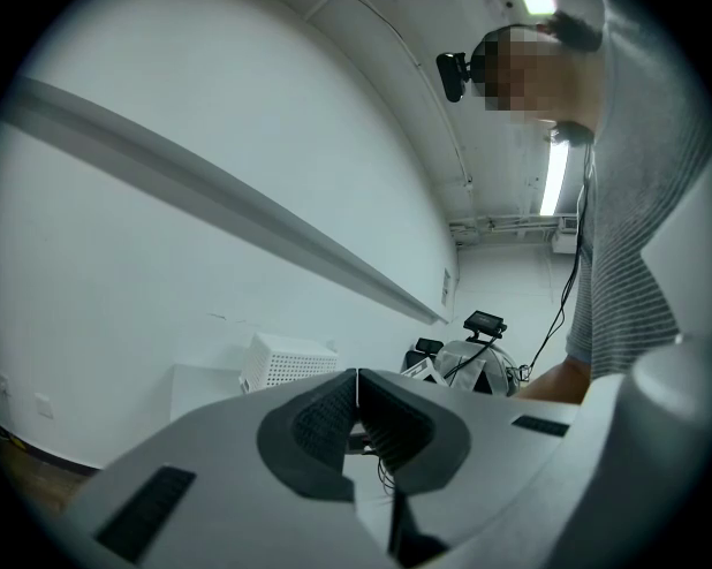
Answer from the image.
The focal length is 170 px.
the point at [478, 273] depth estimate = 2.59 meters.
Distance (the point at [477, 173], the point at [380, 250]) = 1.72 meters.
3D dist the point at [416, 240] to the point at [402, 247] = 0.30 meters.
